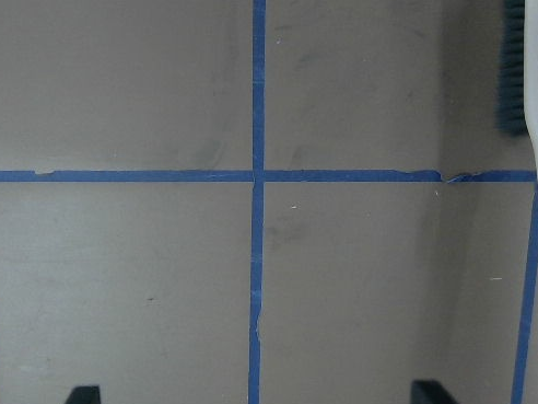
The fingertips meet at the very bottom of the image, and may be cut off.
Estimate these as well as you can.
Along the tool axis, the white brush handle @ (x=535, y=92) sits beyond the tool tip by twenty-two centimetres.
To line the gripper up with the white brush handle @ (x=535, y=92), it needs to move twenty-two centimetres to the right.
